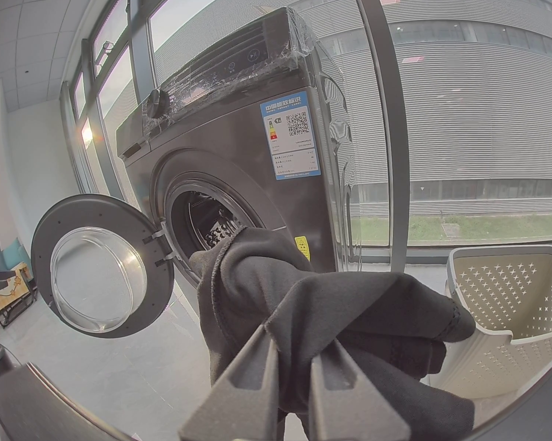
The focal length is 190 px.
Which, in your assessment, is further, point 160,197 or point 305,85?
point 160,197

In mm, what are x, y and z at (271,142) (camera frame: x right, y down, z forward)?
(-8, -107, 253)

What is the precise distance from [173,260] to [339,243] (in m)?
0.514

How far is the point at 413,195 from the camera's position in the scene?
2.313 feet

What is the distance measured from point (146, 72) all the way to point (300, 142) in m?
1.622

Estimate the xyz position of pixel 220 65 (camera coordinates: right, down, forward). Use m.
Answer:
(-0.085, -0.224, 0.228)

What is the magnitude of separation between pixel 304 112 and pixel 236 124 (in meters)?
0.105

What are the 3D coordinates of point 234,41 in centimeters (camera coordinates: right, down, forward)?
(-6.4, -25.3, 20.8)

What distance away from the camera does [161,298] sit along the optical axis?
0.531 m

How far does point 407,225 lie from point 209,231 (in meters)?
0.750

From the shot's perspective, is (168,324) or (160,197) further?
(168,324)

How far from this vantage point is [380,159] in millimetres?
708

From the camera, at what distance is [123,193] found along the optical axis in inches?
77.28

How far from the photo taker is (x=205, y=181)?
0.361 metres

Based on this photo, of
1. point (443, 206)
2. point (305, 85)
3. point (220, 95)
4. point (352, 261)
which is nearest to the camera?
point (305, 85)

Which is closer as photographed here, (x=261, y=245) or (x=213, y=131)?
(x=261, y=245)

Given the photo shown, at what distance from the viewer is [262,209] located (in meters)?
0.323

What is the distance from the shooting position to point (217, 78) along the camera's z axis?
23.6cm

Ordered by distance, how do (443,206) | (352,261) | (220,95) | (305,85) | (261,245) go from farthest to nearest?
1. (443,206)
2. (352,261)
3. (220,95)
4. (305,85)
5. (261,245)

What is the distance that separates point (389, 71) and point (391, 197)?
19.26 inches

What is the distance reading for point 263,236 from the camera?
4.90 inches

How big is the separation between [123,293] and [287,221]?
475 millimetres

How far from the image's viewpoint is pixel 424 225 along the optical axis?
29.12 inches
